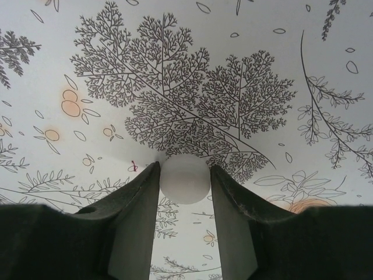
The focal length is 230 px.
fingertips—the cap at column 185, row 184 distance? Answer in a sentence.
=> The separation between the fingertips and the cap at column 185, row 184 measures 1.2 cm.
